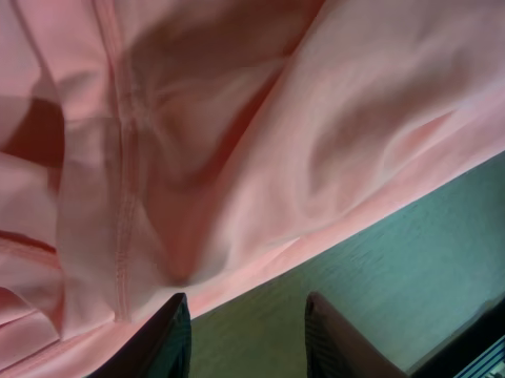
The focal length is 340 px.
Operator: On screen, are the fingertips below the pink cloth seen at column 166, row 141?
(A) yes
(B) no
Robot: A
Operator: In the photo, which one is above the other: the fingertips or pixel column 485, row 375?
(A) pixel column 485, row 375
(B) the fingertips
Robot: B
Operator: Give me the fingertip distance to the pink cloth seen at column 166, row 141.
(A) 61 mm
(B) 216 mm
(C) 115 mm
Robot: A
